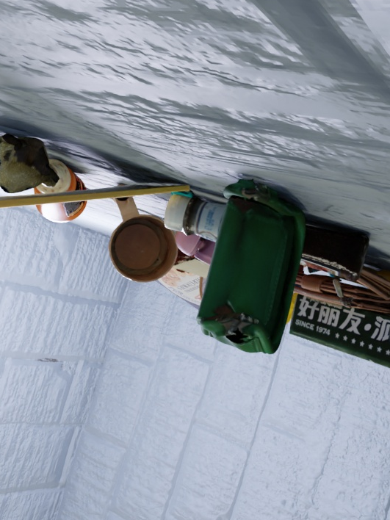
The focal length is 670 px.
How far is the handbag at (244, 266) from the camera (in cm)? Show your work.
Opposite edges: (271, 189), (236, 347)
Real span ≈ 13.0 cm
Apparent span = √((271 − 236)² + (347 − 189)²) = 162 px
Depth = focal length × real span / apparent span = 670 × 13.0 / 162 = 53.8 cm
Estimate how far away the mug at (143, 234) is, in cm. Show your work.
Opposite edges: (130, 193), (130, 279)
Real span ≈ 11.0 cm
Apparent span = 279 − 193 = 86 px
Depth = focal length × real span / apparent span = 670 × 11.0 / 86 = 85.7 cm
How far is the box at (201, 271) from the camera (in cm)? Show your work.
Opposite edges: (177, 258), (303, 273)
Real span ≈ 16.9 cm
Apparent span = √((303 − 177)² + (273 − 258)²) = 127 px
Depth = focal length × real span / apparent span = 670 × 16.9 / 127 = 89.2 cm
